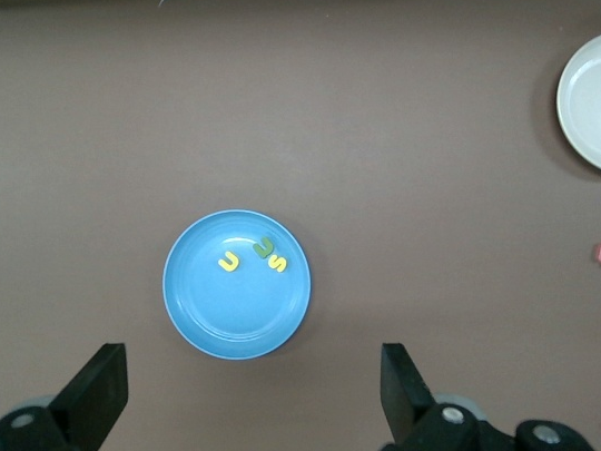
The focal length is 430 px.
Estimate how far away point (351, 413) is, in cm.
57.6
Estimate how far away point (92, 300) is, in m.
0.604
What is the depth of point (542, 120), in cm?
59.6
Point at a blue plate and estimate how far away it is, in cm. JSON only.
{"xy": [236, 275], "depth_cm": 59.2}
